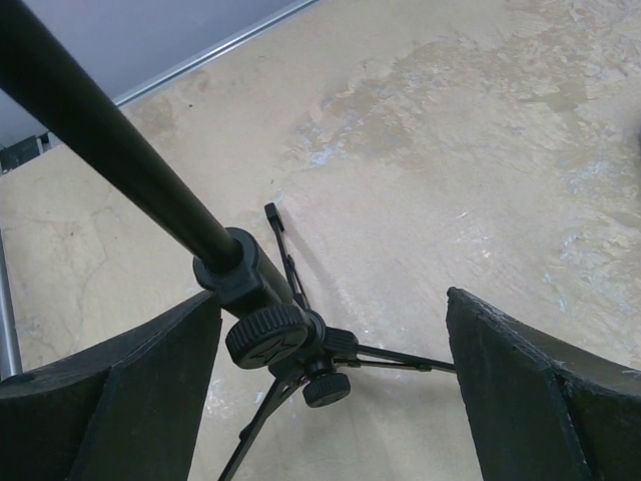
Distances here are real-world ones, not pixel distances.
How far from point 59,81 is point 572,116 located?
0.319 meters

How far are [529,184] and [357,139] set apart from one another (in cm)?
12.4

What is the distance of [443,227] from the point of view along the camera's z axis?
28.0cm

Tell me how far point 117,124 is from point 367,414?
0.699 ft

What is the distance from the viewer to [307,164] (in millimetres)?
325

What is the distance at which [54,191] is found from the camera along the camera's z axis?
1.207ft

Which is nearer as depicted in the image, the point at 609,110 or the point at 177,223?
the point at 177,223

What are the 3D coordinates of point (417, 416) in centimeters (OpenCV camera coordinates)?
(5.3, 9.7, 23.6)

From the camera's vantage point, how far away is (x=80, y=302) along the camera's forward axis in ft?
1.034

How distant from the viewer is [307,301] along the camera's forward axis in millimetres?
278

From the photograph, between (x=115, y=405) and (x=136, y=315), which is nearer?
(x=115, y=405)

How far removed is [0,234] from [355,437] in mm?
326

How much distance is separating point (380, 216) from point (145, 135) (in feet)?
0.713

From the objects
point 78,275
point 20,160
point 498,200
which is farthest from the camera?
point 20,160

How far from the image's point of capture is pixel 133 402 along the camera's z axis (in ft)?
0.266

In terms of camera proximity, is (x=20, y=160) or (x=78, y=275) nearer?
(x=78, y=275)

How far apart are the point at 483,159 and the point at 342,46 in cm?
16.2

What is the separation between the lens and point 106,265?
0.324 m

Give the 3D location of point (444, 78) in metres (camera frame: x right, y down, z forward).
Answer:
(0.095, -0.124, 0.332)

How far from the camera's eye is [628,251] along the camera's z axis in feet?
0.814

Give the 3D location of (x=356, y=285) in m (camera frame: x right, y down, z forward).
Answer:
(0.023, 0.028, 0.276)

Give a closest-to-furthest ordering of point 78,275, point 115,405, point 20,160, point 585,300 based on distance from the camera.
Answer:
point 115,405, point 585,300, point 78,275, point 20,160

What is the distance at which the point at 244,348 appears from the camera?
0.117 m
